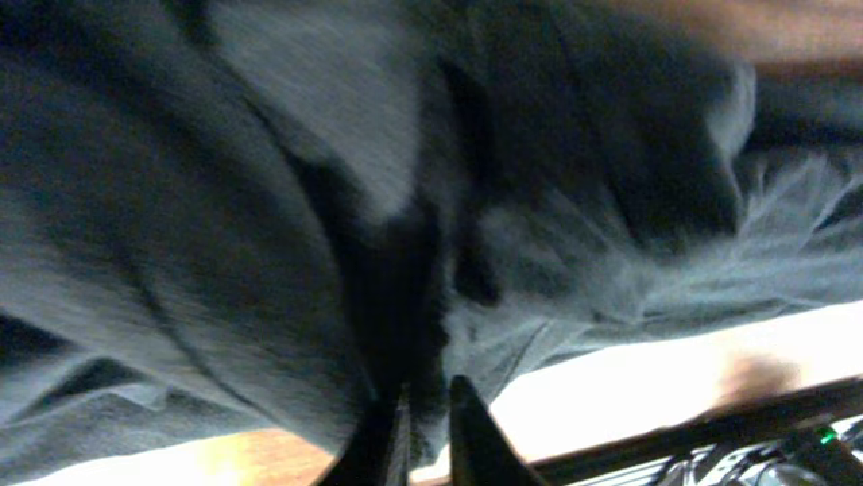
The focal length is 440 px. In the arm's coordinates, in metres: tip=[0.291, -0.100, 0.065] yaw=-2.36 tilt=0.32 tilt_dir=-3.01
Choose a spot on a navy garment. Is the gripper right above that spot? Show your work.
Navy garment: at (348, 197)
Where the gripper would land: (382, 233)
Gap right in the image ~ -0.010 m
Gap up in the image ~ 0.013 m
Image right, in the arm's axes = (cos(yaw), sin(yaw)) = (cos(-2.36), sin(-2.36)) = (-0.710, -0.704)
Image up, in the arm's axes = (-sin(yaw), cos(yaw)) = (0.704, -0.710)
Move = gap right * image right + gap up * image up = -0.010 * (-0.710, -0.704) + 0.013 * (0.704, -0.710) = (0.016, -0.002) m
Goal = tip + move = (0.291, -0.100) + (0.016, -0.002) = (0.307, -0.102) m
Length of the move = sqrt(0.016**2 + (-0.002)**2) = 0.016 m
Lined up (within 0.02 m)? 0.016 < 0.02, so yes
